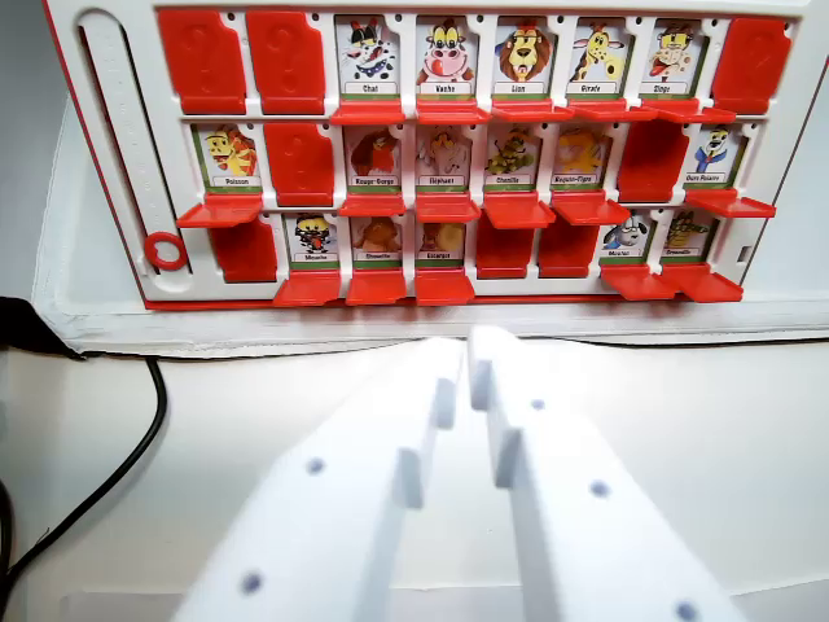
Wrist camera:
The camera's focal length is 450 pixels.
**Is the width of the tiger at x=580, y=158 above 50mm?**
no

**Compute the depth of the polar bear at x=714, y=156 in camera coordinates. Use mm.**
about 215mm

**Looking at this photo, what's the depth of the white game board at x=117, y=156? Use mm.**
about 196mm

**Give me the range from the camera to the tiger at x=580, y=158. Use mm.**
about 211mm

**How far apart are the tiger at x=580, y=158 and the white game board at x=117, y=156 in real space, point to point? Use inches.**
about 8.2in

